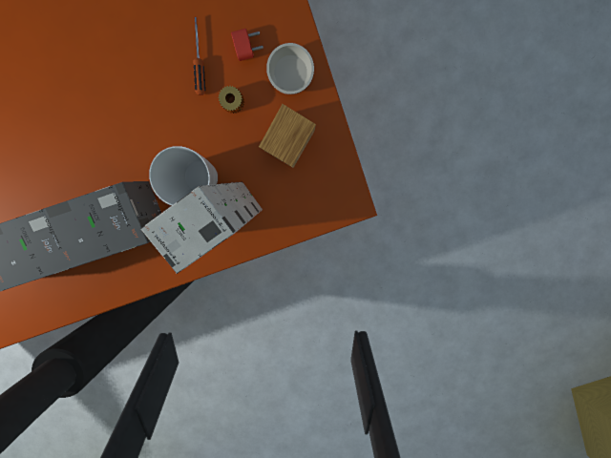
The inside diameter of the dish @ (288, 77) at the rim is 6.0 cm.
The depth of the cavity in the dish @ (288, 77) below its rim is 1.7 cm.
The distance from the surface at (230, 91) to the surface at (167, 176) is 14.9 cm.
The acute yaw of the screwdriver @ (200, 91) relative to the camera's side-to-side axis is 89°.
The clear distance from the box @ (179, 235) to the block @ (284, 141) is 5.9 cm.
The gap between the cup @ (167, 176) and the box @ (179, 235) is 0.4 cm.
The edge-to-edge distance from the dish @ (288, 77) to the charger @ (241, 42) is 1.8 cm.
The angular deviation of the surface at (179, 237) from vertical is 90°.
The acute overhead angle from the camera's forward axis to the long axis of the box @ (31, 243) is 75°.
